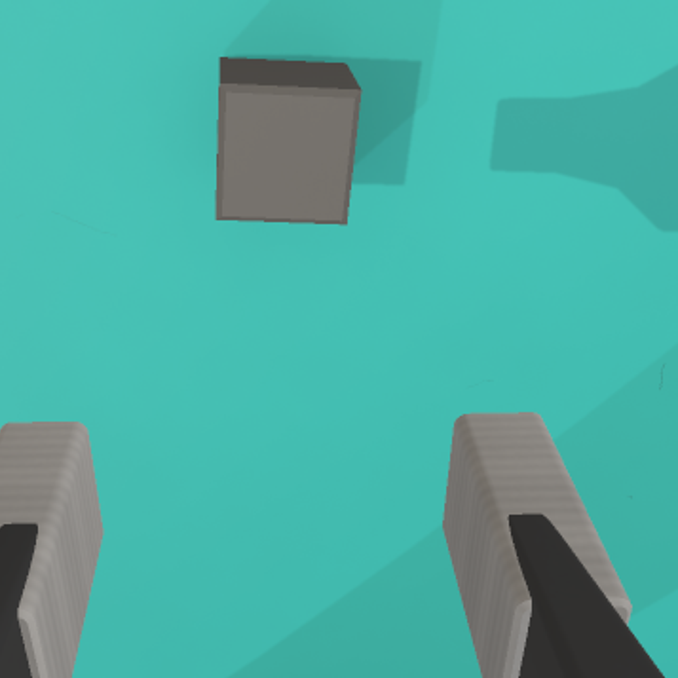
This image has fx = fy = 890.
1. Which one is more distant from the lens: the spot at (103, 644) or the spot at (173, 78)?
The spot at (103, 644) sits farther back.
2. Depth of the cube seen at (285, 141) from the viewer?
I'd estimate 0.197 m.
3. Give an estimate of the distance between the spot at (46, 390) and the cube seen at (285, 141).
Somewhere around 0.110 m.
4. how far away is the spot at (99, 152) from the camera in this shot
0.224 m from the camera.
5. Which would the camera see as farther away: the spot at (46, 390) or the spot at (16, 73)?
Looks like the spot at (46, 390).
